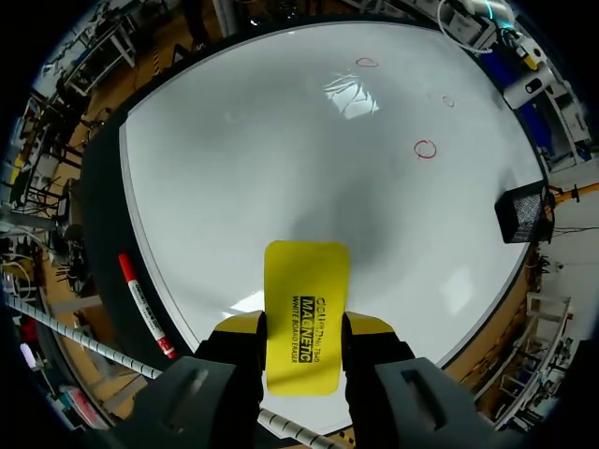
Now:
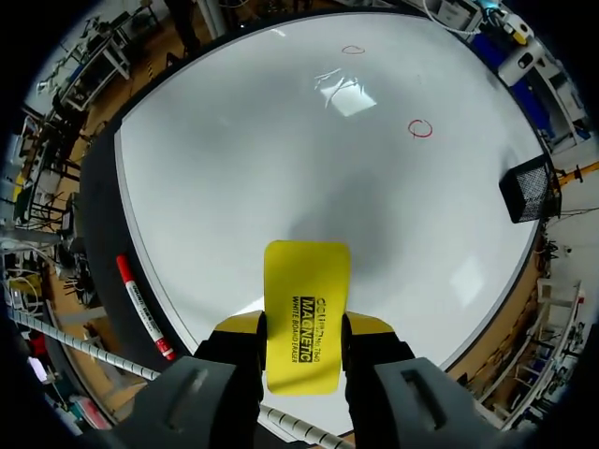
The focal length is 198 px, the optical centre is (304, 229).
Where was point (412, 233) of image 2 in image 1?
[407, 241]
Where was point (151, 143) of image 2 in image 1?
[157, 136]
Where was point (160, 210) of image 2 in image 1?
[164, 203]
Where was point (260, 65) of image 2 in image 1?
[271, 66]
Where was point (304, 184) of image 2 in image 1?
[308, 188]
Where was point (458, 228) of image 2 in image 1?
[451, 238]
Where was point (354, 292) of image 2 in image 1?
[353, 293]
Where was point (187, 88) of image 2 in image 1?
[196, 83]
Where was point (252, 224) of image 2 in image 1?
[255, 224]
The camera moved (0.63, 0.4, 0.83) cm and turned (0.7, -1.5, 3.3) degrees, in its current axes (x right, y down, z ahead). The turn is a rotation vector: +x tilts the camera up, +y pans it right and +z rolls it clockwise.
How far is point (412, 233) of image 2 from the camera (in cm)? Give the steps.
Match in image 1: (407, 241)
Lens distortion: too large to triangulate
Depth by eye ≈ 17.2 cm
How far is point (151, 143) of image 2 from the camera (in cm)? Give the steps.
Match in image 1: (157, 136)
Lens distortion: too large to triangulate
Depth by eye ≈ 18.5 cm
